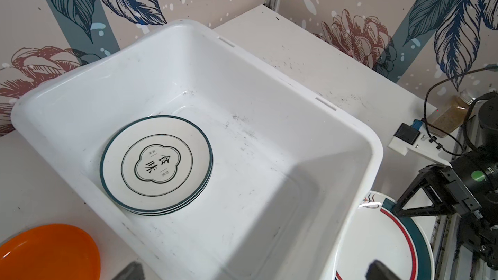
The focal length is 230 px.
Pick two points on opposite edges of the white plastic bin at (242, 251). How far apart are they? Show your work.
Real span ≈ 41.5 cm
Edge pixels: (116, 52), (333, 271)
Span in pixels = √((333 − 116)² + (271 − 52)²) = 308 px
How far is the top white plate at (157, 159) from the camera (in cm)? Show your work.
Real span ≈ 18.0 cm
Edge pixels: (156, 116), (156, 214)
Span in pixels = 214 − 116 = 98 px
Depth = focal length × real span ÷ span in pixels = 230 × 18.0 ÷ 98 = 42.2 cm
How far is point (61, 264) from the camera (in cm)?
32.2
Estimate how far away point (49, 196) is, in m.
0.377
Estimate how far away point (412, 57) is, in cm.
68.3
